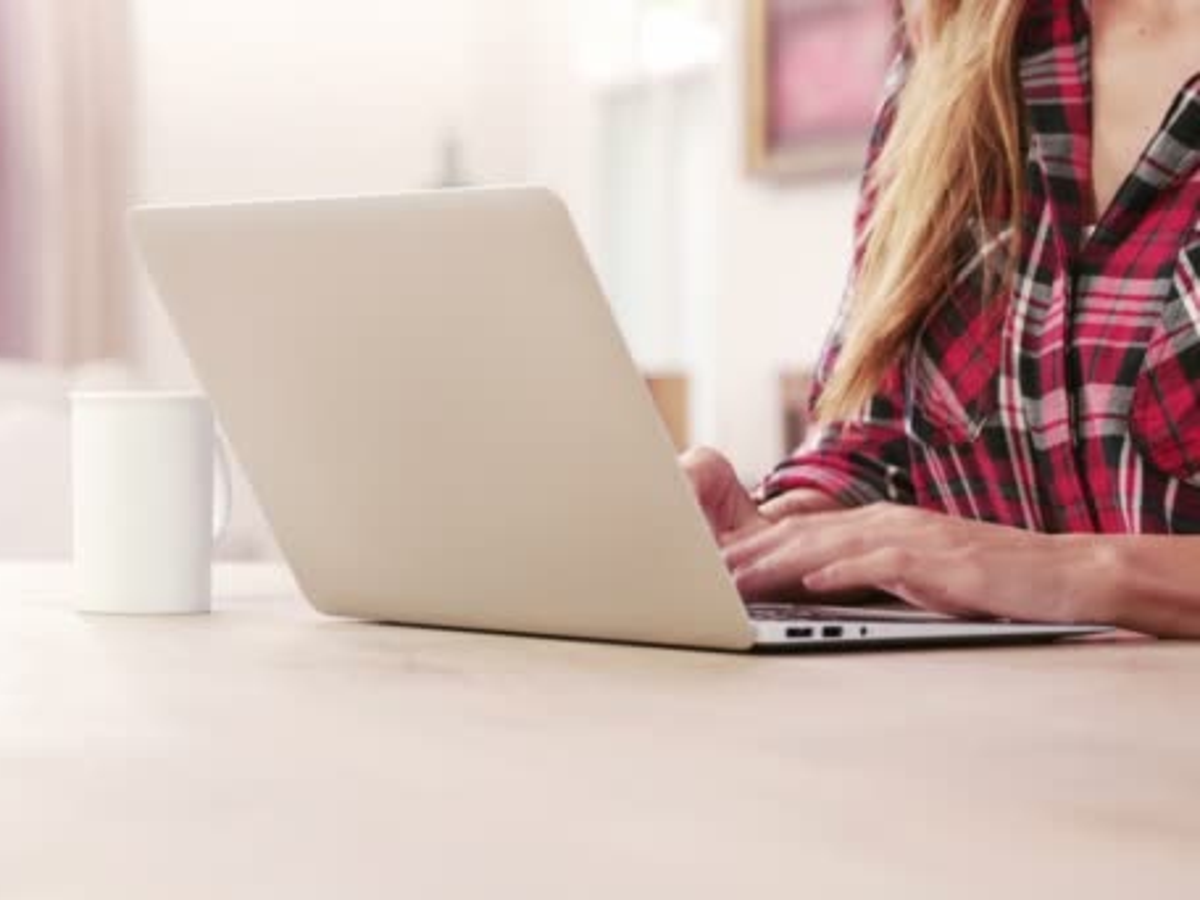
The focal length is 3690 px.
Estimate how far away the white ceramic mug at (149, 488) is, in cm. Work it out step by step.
Edge pixels: (149, 390), (149, 615)
True size ≈ 10.7 cm
Size in pixels = 615 - 390 = 225 px
Distance = focal length × true size / size in pixels = 3690 × 10.7 / 225 = 175.5 cm
